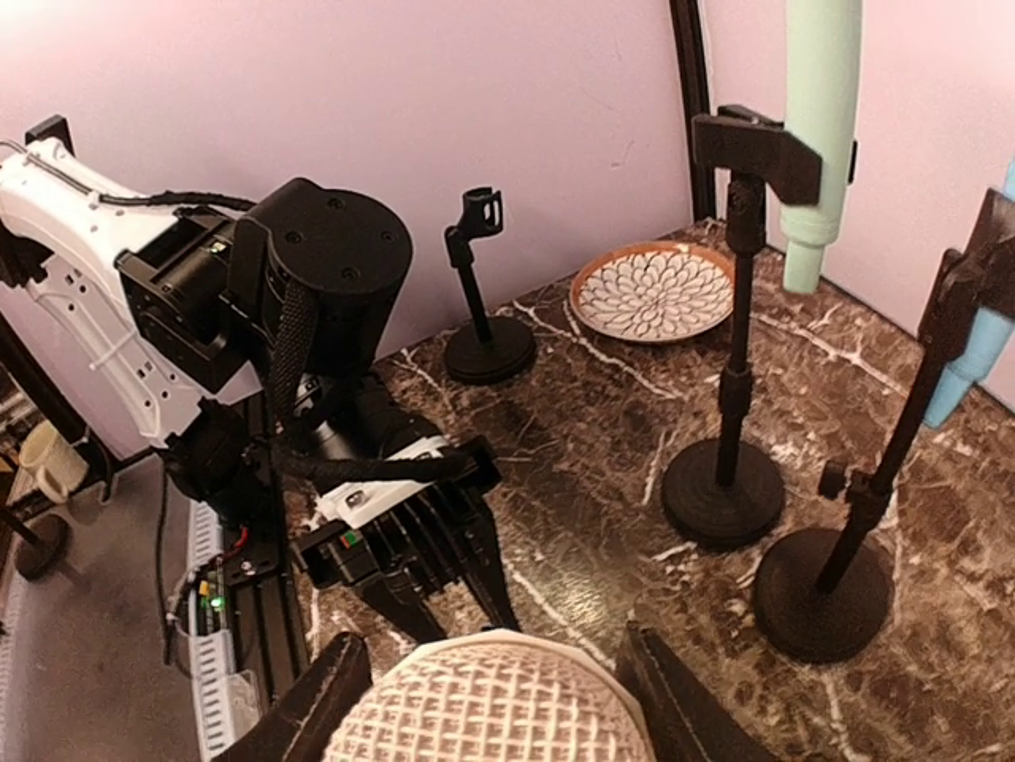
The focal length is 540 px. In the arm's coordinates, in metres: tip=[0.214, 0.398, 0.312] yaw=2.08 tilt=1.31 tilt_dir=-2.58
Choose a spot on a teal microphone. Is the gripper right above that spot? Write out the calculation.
Teal microphone: at (963, 372)
Where the gripper would land: (494, 658)
Error right in the picture: about 0.203 m
Error up in the picture: about 0.102 m
Picture right, in the arm's axes = (cos(yaw), sin(yaw)) = (cos(2.08), sin(2.08)) = (-0.487, 0.873)
Picture up, in the arm's axes = (-sin(yaw), cos(yaw)) = (-0.873, -0.487)
Move = error right * picture right + error up * picture up = 0.203 * (-0.487, 0.873) + 0.102 * (-0.873, -0.487) = (-0.188, 0.128) m
Goal = tip + move = (0.214, 0.398) + (-0.188, 0.128) = (0.026, 0.526) m
Length of the move = sqrt((-0.188)^2 + 0.128^2) = 0.227 m
Lined up (within 0.02 m)? 0.227 >= 0.02, so no
